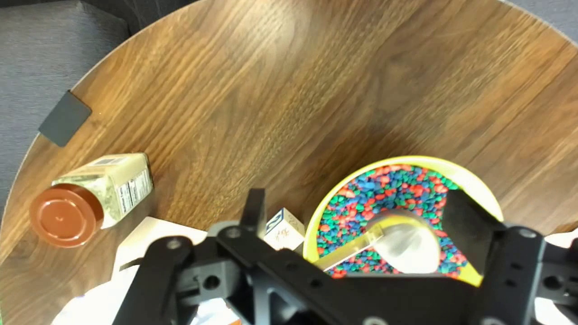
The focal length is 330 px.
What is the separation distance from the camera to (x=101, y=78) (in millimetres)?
305

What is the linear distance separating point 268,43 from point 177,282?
251 mm

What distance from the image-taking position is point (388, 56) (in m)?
0.305

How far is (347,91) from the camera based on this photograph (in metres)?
0.313

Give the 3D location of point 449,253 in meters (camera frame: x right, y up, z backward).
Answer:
(0.149, -0.085, -0.313)

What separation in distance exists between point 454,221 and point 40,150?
1.193 feet

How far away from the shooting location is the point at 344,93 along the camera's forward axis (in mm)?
314

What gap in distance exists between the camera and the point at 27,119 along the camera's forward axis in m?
0.940

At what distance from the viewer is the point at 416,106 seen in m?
0.319

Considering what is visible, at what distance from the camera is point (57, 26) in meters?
0.906

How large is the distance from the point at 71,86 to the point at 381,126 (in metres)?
0.945

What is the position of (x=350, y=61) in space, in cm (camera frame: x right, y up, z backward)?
(5.4, 9.5, -30.6)

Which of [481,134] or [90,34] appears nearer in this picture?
[481,134]

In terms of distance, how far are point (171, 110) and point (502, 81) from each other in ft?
1.032

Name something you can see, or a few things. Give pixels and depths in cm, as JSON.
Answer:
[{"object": "metal ladle", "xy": [406, 248], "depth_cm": 26.3}, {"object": "spice jar", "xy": [67, 214], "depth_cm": 22.7}, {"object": "small lettered block", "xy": [284, 230], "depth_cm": 31.9}]

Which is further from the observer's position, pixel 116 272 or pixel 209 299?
pixel 116 272

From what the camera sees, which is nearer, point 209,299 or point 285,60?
point 209,299

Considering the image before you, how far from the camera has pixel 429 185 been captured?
30.0cm
